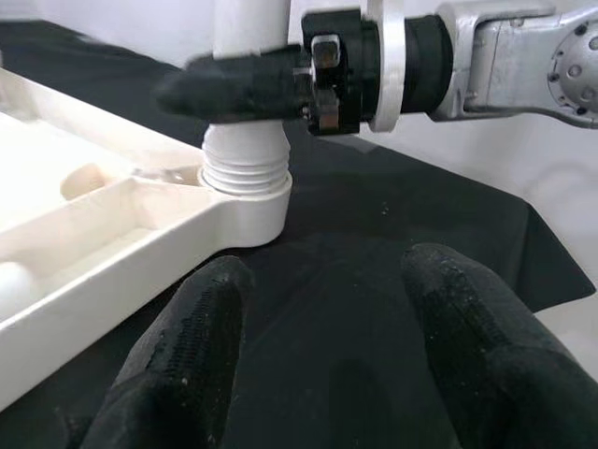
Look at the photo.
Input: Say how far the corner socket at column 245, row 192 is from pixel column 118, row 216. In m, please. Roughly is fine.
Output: approximately 0.08 m
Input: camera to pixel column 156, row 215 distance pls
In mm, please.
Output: approximately 238 mm
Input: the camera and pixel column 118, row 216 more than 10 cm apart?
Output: yes
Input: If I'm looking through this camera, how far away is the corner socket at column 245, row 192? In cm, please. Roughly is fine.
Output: approximately 22 cm
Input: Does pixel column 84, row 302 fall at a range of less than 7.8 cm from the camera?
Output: no
